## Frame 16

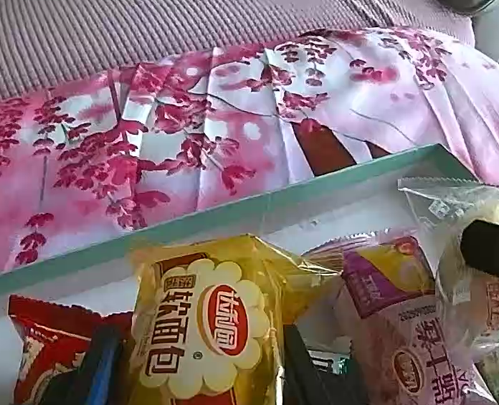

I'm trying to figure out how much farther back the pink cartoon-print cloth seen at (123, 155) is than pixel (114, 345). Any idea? 0.156 meters
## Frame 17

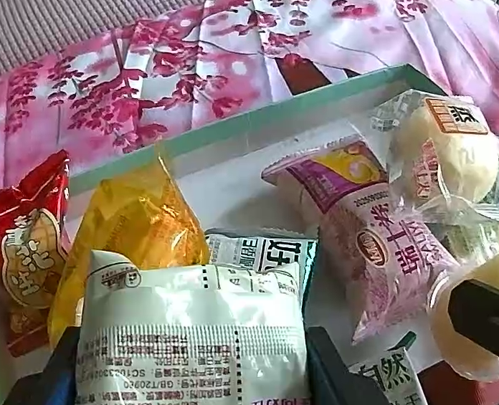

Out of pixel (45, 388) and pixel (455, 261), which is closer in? pixel (45, 388)
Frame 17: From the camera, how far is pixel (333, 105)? 0.265 meters
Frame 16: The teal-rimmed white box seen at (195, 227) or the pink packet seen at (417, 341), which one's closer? the pink packet
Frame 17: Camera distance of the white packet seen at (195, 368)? 0.093 meters
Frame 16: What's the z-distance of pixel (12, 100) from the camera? 0.293 meters
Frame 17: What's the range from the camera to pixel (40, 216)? 0.183 meters
